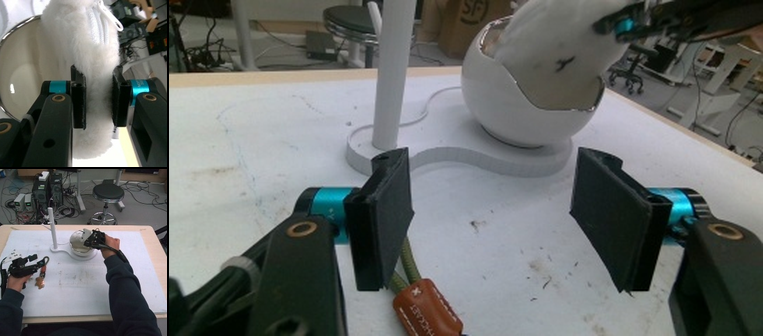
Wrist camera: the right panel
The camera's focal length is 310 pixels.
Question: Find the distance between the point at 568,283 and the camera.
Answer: About 8.0 inches

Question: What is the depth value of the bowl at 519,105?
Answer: About 9.9 inches

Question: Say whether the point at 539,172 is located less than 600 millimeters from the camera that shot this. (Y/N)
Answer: Y

